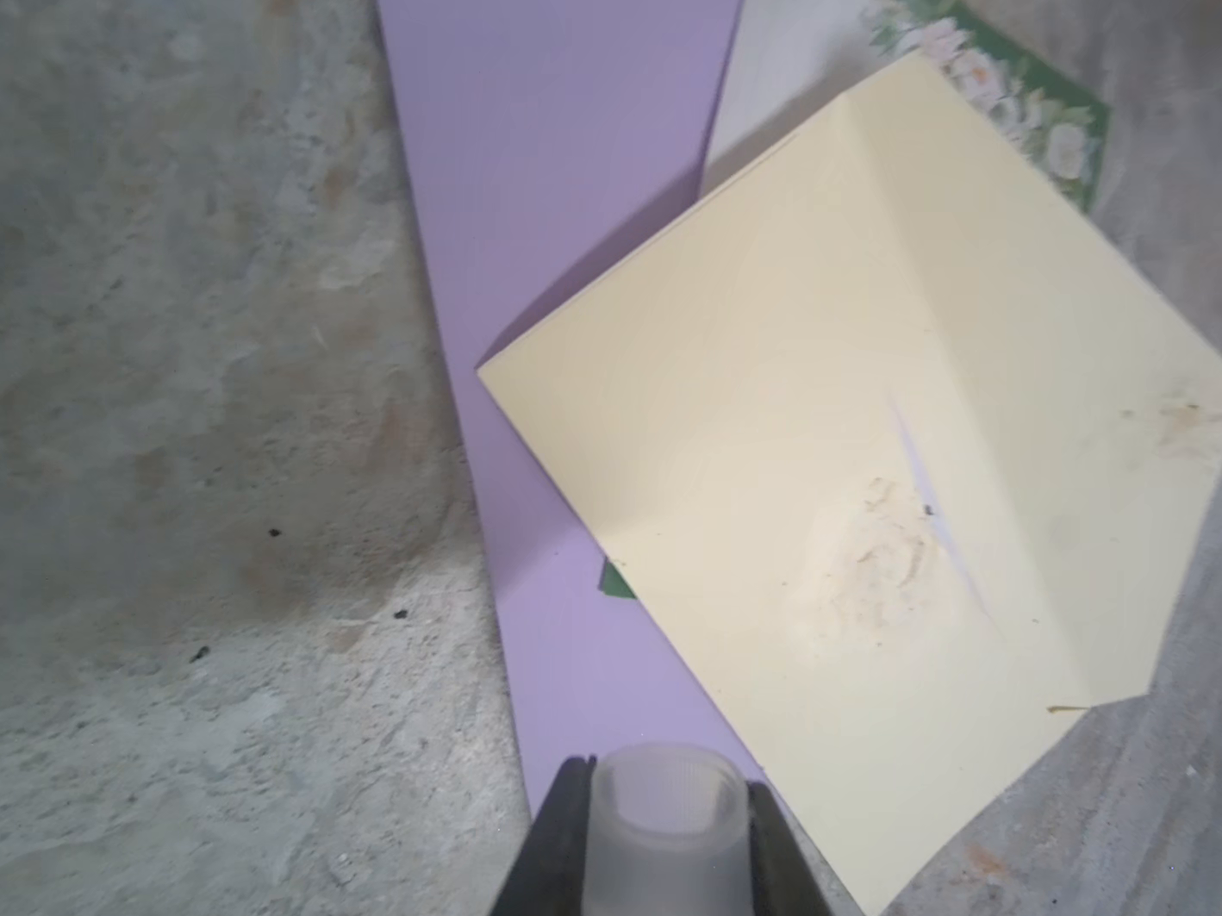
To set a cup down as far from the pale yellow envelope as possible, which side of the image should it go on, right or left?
Left
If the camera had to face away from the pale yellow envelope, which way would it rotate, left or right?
Left
